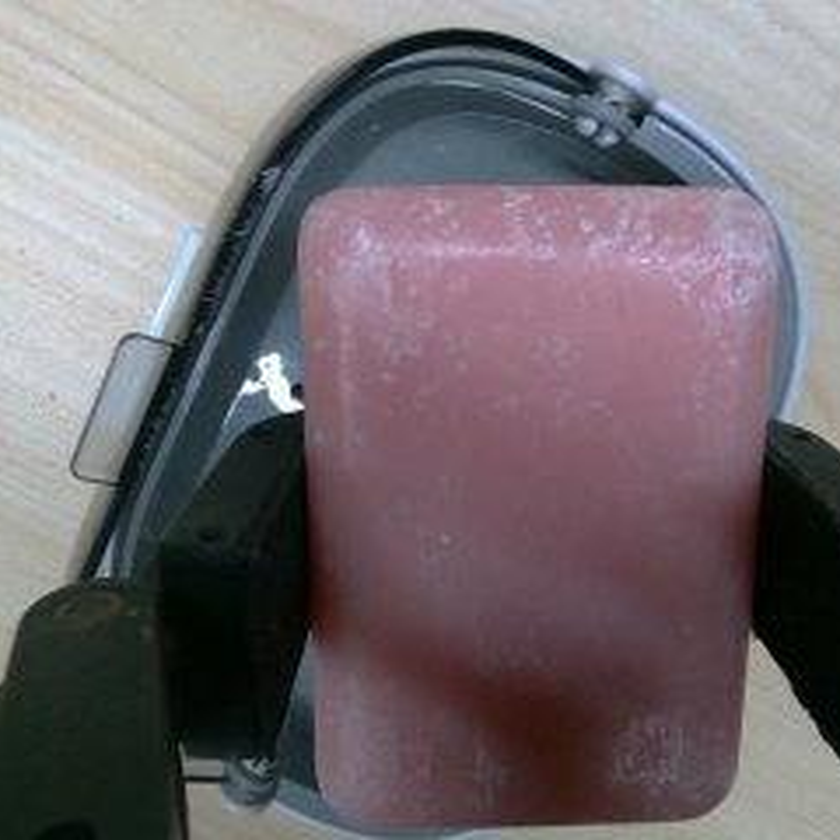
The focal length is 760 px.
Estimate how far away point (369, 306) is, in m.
0.07
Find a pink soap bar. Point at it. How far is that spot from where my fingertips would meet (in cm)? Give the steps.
Where the fingertips would meet: at (517, 463), depth ≈ 11.2 cm
Pink soap bar: at (537, 320), depth ≈ 7.2 cm
Forward = object depth − fingertip depth = 7.2 − 11.2 = -4.0 cm
Right of the fingertips ≈ -0.1 cm
Down from the fingertips ≈ -1.6 cm
Total distance = √(forward² + right² + down²) = √((-4.0)² + (-0.1)² + (-1.6)²) = 4.3 cm
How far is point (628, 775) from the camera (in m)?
0.08
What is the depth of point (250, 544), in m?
0.07
